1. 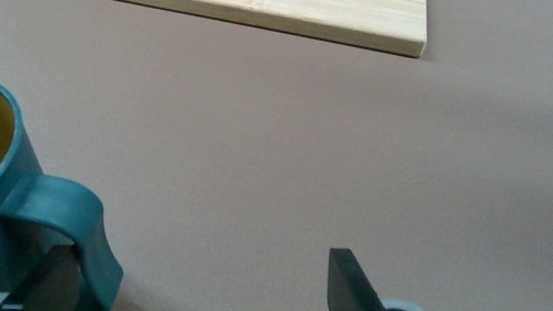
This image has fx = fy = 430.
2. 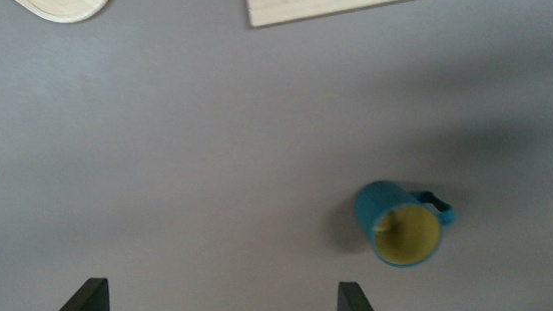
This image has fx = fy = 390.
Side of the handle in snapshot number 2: right.
